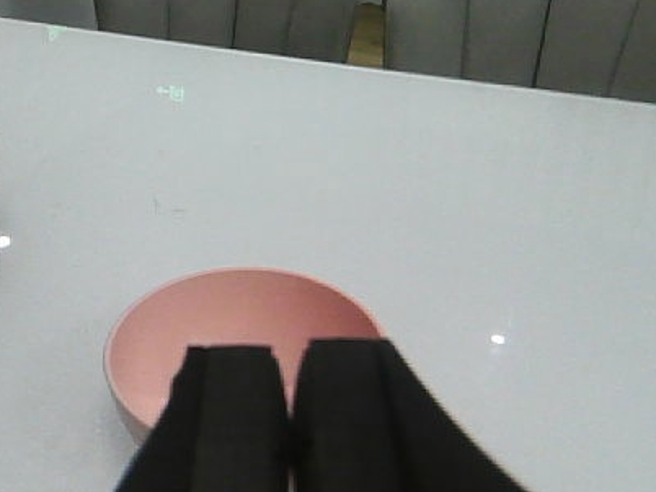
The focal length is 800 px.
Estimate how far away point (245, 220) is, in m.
0.611
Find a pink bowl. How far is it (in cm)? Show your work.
Location: (260, 307)
Edges: (107, 373), (363, 308)
Apparent size = √((363 − 107)² + (373 − 308)²) = 264 px
Actual size ≈ 13.7 cm
Distance from the camera = focal length × actual size / apparent size = 800 × 13.7 / 264 = 41.5 cm
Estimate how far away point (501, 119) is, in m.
0.812
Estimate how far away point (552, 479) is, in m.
0.393
